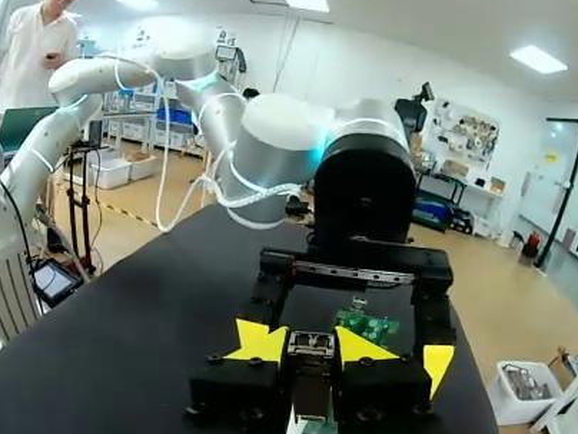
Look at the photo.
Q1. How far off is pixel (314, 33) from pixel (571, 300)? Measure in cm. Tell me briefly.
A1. The distance separating pixel (571, 300) and pixel (314, 33) is roughly 519.1 cm.

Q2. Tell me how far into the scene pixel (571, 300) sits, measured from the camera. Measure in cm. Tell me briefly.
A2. The distance from the camera to pixel (571, 300) is 236.9 cm.

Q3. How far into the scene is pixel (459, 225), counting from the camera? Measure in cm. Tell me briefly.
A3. The range from the camera to pixel (459, 225) is 390.0 cm.

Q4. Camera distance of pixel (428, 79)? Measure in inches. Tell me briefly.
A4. The range from the camera to pixel (428, 79) is 151.3 in.

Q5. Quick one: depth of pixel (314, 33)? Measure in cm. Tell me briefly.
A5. Pixel (314, 33) sits 401.5 cm from the camera.

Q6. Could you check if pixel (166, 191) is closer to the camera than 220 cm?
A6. No

